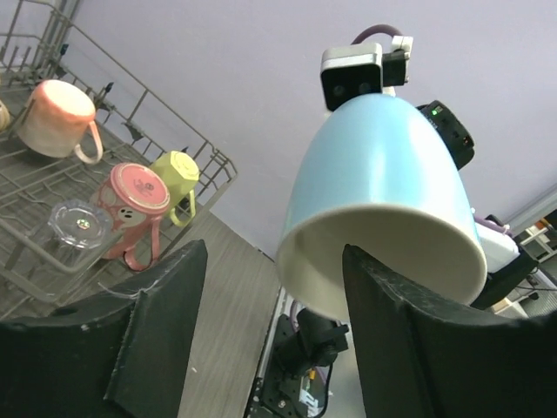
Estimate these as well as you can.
camera range to the green light located at (434, 111) (cm): 30.1
camera-nearest of the spot at pixel (291, 242) and the spot at pixel (16, 58): spot at pixel (291, 242)
the spot at pixel (118, 346) distance from viewpoint (cm): 6.9
the spot at pixel (57, 129) distance from viewpoint (cm): 50.0
3D dist the green light located at (434, 111) to the spot at pixel (225, 30) (cm): 52.1
sensor-to-spot at pixel (225, 30) distance (cm): 67.4
